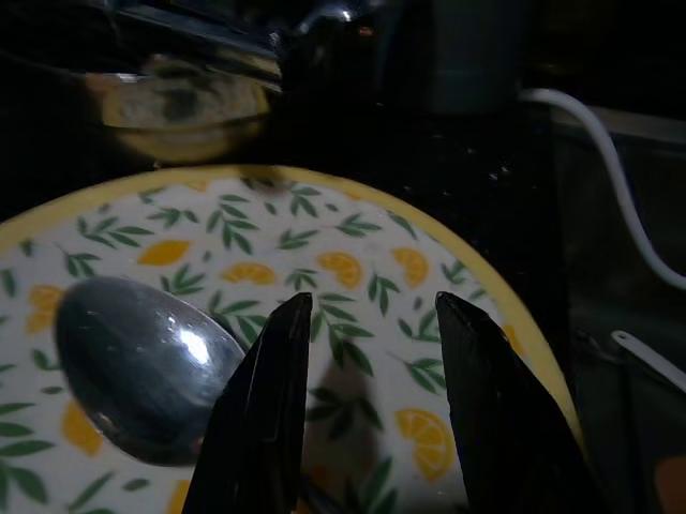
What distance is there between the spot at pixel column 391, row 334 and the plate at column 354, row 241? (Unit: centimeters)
4.7 cm
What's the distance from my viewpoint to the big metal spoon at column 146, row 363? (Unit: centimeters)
12.3 cm
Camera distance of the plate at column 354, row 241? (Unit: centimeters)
17.8 cm
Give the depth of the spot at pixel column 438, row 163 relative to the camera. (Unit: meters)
0.262 m
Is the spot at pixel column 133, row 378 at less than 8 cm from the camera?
no
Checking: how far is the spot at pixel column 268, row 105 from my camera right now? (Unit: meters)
0.204 m
